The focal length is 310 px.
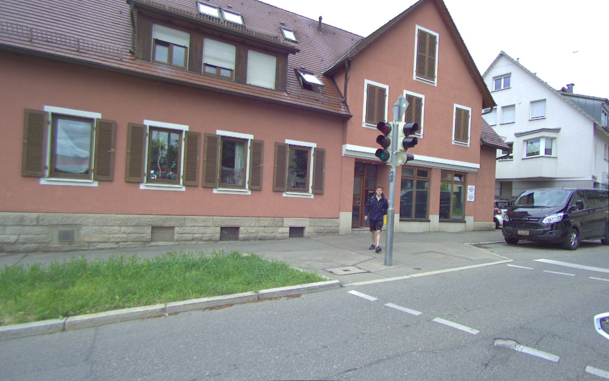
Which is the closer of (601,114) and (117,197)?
(117,197)

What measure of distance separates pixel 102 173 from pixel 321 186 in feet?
21.3

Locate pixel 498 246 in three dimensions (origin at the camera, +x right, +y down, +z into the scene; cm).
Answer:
(591, 159, 964)

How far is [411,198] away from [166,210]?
9.38m

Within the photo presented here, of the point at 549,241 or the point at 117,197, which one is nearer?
the point at 117,197

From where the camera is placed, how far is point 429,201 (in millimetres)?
13436

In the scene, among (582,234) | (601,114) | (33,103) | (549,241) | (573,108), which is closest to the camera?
(33,103)

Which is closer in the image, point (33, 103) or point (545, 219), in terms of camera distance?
point (33, 103)

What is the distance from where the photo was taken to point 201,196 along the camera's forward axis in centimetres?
914

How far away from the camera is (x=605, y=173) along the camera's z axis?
23350mm

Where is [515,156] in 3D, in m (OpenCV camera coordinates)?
(15.76, -2.66, 23.59)

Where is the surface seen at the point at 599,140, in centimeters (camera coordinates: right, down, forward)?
(2112, -364, 2252)

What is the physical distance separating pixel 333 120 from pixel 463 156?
22.5ft

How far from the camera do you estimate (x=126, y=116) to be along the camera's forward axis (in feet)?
27.0

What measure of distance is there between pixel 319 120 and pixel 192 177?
465 cm

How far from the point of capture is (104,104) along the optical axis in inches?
314

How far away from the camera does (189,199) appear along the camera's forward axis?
9004mm

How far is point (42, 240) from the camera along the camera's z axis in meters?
7.46

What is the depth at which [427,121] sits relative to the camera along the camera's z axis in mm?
13057

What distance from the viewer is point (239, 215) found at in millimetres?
9600

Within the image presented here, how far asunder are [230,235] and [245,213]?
80 centimetres

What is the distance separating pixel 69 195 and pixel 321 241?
664 cm

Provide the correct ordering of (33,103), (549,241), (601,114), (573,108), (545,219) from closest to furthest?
(33,103)
(545,219)
(549,241)
(573,108)
(601,114)
